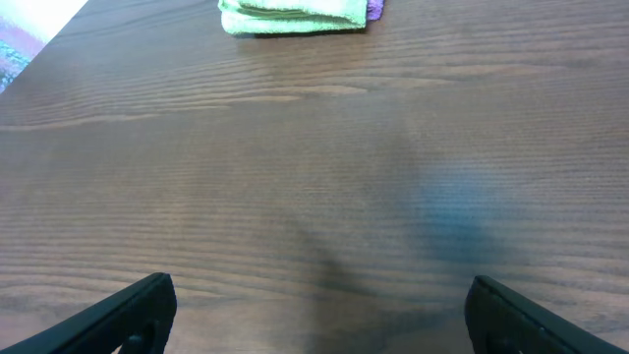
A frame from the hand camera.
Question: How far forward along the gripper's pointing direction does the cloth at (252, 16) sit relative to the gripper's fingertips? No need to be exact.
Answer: 32 centimetres

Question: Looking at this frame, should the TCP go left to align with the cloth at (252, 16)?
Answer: yep

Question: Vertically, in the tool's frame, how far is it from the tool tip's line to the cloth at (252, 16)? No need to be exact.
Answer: up 8 centimetres

